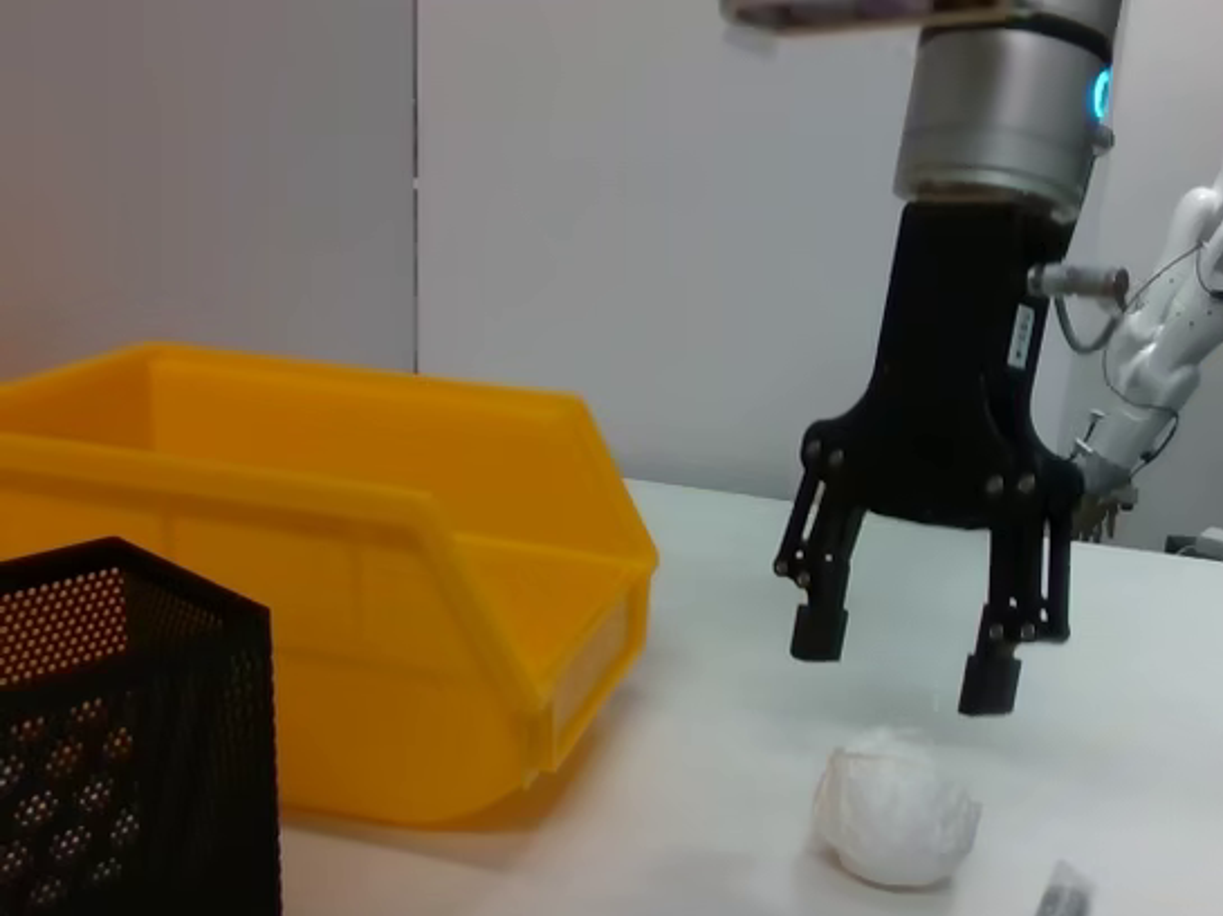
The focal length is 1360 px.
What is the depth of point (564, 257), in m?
0.822
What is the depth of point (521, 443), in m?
0.515
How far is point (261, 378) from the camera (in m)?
0.532
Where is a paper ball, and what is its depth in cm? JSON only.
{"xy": [894, 811], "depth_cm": 41.5}
